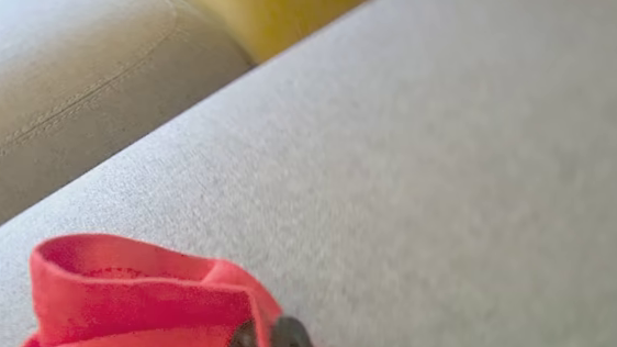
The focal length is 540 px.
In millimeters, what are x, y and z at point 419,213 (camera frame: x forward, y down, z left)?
(174, 13, -34)

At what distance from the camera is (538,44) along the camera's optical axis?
0.22 meters

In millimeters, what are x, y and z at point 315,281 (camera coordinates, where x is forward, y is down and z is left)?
(166, 33, -2)

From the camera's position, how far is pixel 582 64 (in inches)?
8.01

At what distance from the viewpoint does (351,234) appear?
6.96 inches

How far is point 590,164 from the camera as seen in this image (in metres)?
0.17

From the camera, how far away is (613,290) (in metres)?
0.13

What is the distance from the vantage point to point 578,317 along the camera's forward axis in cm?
13.1

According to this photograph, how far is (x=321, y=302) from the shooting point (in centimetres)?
15.9

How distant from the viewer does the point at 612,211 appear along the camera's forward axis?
15.1 cm

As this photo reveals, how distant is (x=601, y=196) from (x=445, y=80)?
0.275 ft

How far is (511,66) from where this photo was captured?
0.22m

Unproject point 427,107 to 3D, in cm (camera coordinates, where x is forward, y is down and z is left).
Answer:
(21.4, -2.4, -4.4)

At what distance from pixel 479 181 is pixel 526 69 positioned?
6.0 cm

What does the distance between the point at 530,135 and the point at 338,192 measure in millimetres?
63
